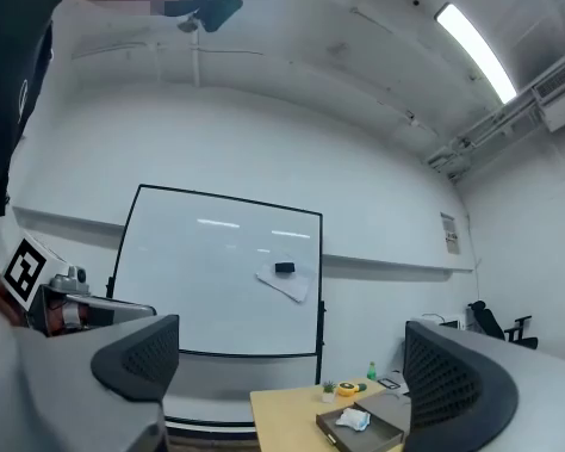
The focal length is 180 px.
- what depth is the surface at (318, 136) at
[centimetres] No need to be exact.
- About 182 centimetres
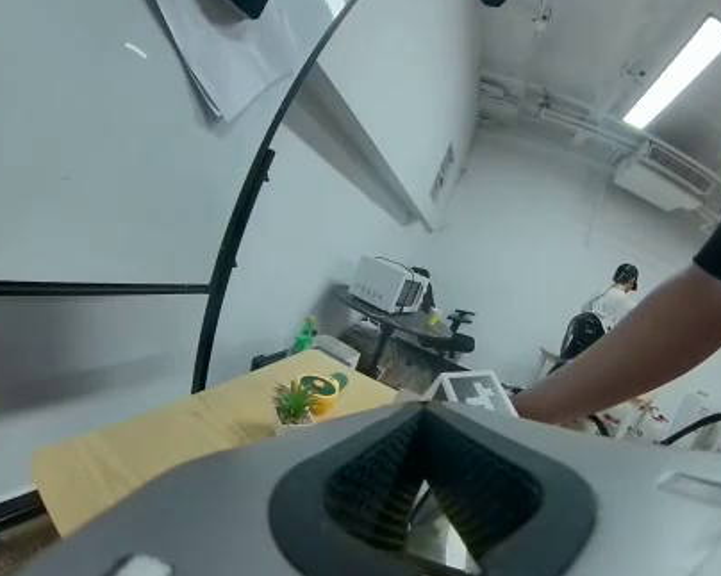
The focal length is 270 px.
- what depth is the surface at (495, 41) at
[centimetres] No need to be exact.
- About 172 centimetres
